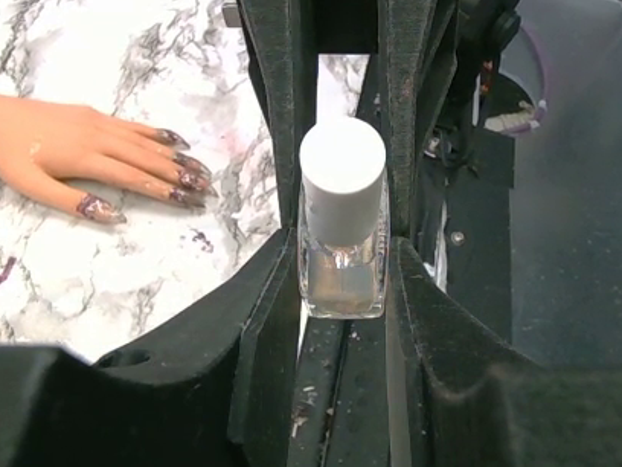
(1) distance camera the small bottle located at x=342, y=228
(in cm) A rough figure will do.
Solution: 12 cm
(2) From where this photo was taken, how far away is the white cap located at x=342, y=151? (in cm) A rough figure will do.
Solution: 11 cm
